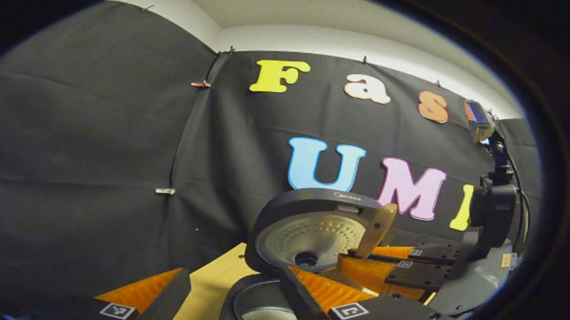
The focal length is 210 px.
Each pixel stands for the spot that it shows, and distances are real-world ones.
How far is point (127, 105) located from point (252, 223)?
33.16 inches

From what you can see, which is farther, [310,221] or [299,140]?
[299,140]

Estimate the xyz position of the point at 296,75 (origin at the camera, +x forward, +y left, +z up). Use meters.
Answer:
(0.969, -0.083, 0.492)

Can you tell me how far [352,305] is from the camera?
0.070 meters

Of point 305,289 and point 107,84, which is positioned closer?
point 305,289

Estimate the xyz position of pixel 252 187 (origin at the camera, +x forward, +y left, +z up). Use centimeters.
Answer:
(90.5, 14.5, -14.3)

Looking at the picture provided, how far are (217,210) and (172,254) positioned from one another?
43.0 cm

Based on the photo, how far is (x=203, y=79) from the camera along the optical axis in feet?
3.444

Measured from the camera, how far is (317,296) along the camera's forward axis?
0.090 metres

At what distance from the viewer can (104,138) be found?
1.934ft

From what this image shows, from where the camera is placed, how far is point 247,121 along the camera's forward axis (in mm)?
959

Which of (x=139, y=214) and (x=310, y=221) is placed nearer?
(x=310, y=221)

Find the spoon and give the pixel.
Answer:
(376, 230)

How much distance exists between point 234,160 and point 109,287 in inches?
40.62

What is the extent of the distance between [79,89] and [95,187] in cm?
48.5

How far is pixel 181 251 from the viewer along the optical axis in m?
0.896

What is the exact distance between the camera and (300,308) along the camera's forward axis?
8.9 cm

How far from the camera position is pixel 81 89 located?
45.1cm
